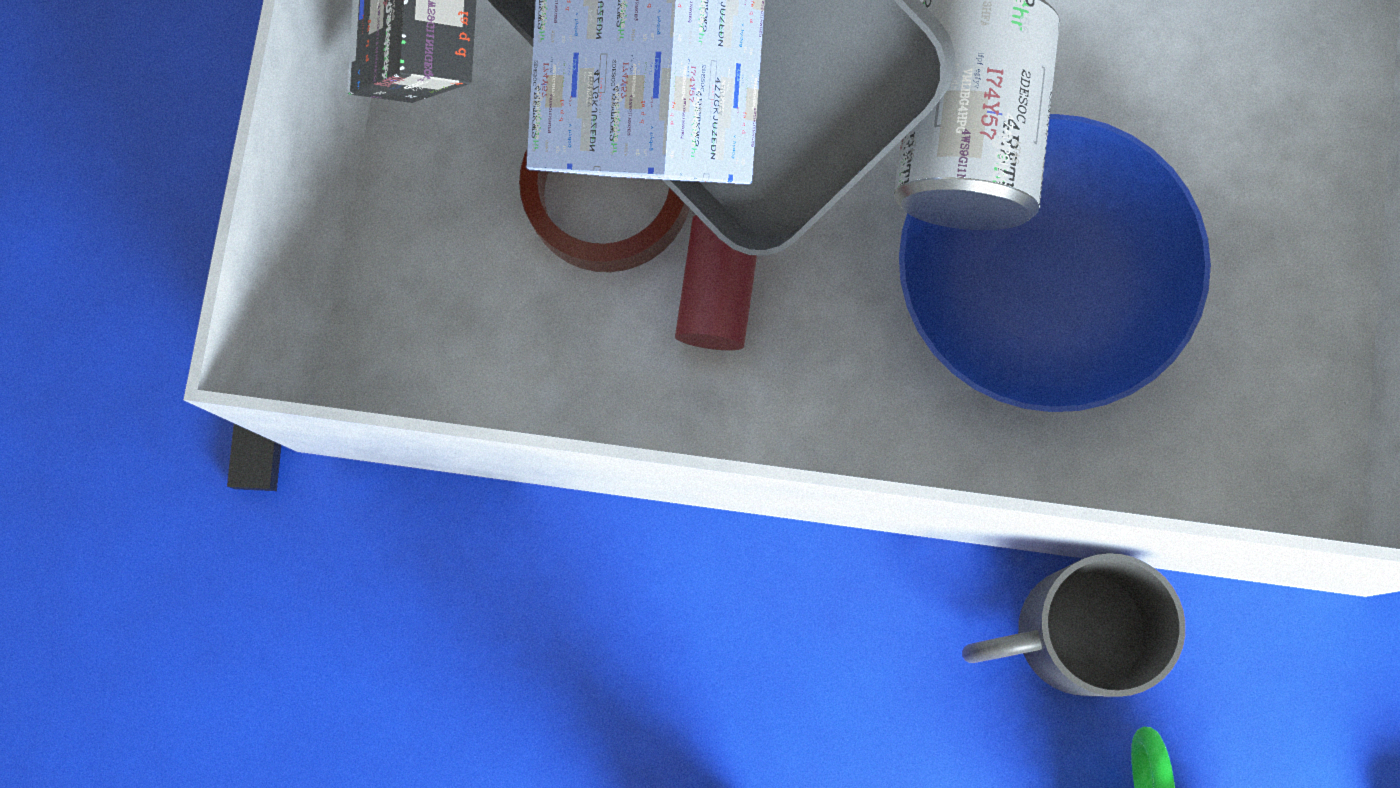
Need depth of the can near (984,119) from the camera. about 79.4 cm
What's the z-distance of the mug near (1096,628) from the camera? about 87.2 cm
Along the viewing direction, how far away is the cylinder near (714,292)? about 88.1 cm
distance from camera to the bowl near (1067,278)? about 90.4 cm
